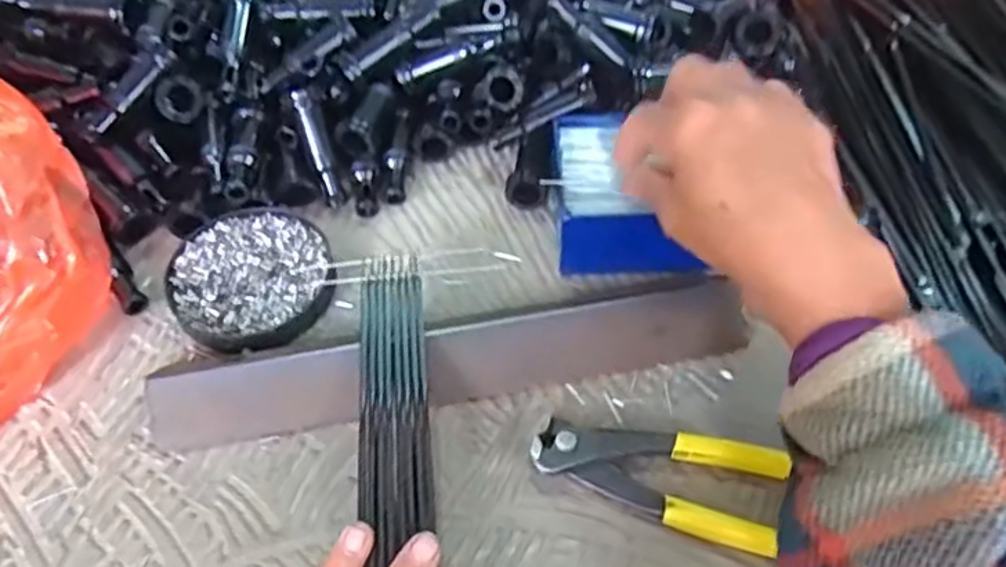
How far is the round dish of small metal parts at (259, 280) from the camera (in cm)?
41.9
